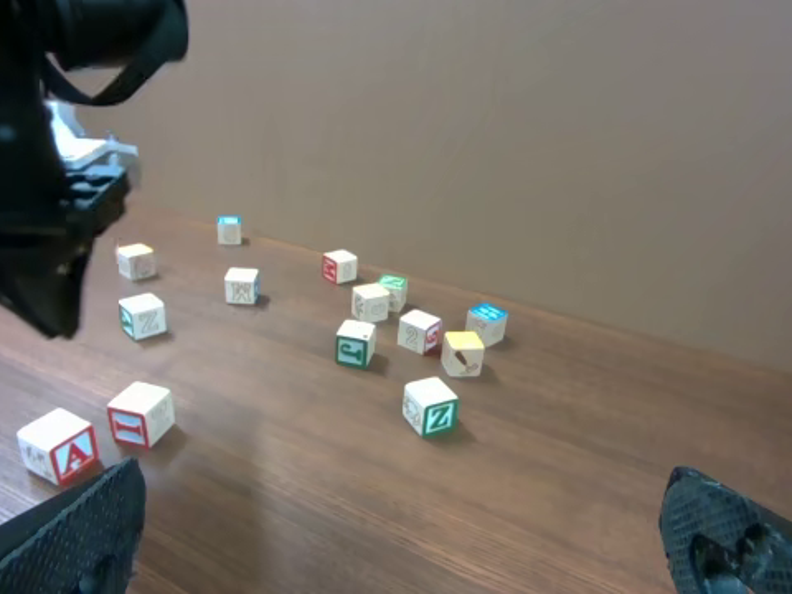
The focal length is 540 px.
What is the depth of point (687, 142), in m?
0.516
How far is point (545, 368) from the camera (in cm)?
50.7
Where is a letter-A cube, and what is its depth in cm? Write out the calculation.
Pixel: (60, 446)
Opposite edges: (25, 466), (94, 429)
Apparent size = √((94 - 25)² + (466 - 429)²) = 78 px
Actual size ≈ 4.5 cm
Depth = focal length · actual size / apparent size = 540 · 4.5 / 78 = 31.2 cm
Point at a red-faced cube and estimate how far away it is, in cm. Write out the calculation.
Pixel: (141, 413)
Opposite edges: (141, 383), (141, 446)
Apparent size = 446 - 383 = 63 px
Actual size ≈ 4.2 cm
Depth = focal length · actual size / apparent size = 540 · 4.2 / 63 = 36.0 cm
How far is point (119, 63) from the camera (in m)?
0.265
